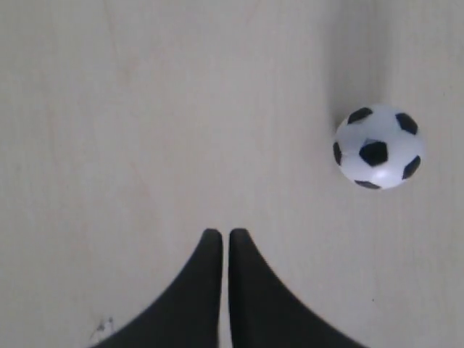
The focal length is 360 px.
the soccer ball at <378, 147> left or right of hand	right
the soccer ball at <378, 147> offset above or below gripper aim (wrist camera)	1 inch up
